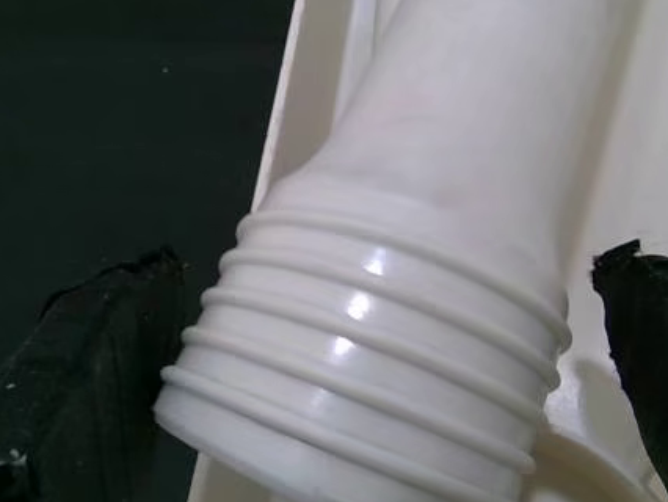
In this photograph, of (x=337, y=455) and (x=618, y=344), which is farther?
(x=618, y=344)

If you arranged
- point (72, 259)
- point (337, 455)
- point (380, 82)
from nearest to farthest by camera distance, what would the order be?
point (337, 455) < point (380, 82) < point (72, 259)

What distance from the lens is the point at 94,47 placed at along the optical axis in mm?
249

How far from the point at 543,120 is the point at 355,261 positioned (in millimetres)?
42

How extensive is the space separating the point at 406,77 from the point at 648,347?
0.051 m

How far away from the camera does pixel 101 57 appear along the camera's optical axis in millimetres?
245

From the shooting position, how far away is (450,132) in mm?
88

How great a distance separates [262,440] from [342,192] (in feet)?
0.103

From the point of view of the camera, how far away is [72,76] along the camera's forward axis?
0.245 metres

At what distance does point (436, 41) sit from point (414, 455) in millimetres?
61

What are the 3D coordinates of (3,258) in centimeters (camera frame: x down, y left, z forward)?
(0.2, 11.0, 21.3)

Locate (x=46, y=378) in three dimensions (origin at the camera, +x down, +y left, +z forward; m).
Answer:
(0.013, 0.030, 0.068)

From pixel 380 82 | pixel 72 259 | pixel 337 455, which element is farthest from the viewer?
pixel 72 259

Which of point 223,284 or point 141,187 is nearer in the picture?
point 223,284

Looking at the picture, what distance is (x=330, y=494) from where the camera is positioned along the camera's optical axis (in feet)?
0.215

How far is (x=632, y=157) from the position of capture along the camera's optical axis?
143mm

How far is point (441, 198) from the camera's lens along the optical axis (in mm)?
80

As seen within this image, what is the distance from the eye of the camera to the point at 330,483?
2.59 inches

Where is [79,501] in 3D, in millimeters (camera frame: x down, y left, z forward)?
(26, 26, 68)

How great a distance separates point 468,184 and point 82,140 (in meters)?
0.183

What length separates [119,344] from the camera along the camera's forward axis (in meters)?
0.078

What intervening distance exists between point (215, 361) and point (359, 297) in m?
0.018
